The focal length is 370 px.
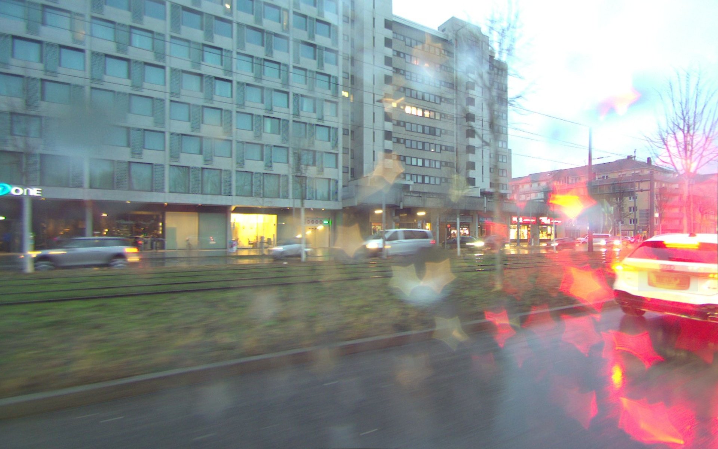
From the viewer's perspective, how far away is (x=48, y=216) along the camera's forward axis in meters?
30.4

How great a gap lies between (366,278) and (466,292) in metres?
3.15

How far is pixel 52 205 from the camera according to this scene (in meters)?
30.4

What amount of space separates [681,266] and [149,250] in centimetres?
3760

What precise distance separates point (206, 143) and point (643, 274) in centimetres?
3568

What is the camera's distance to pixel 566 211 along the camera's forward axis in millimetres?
62513

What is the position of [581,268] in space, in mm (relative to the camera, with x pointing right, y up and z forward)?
(7800, -1407, 13060)

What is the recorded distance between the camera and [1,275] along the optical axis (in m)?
10.9

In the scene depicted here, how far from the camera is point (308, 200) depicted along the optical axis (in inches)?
1563

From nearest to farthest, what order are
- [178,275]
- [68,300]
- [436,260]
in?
[68,300], [178,275], [436,260]

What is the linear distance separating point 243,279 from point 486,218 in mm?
6352

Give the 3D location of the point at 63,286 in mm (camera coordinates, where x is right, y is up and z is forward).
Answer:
(-6868, -1308, 8488)

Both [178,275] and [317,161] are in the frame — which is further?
[317,161]

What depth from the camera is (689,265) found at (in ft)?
16.8

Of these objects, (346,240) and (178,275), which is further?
(346,240)

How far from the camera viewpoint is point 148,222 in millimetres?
33972

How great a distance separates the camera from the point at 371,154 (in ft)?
181

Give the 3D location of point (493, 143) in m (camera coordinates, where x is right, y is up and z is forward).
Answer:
(2.85, 1.73, 7.95)

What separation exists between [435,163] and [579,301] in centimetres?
6048

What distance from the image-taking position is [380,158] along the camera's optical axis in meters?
55.9

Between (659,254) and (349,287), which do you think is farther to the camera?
(349,287)

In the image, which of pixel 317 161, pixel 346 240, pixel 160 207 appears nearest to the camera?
pixel 160 207

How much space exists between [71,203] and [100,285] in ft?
96.0
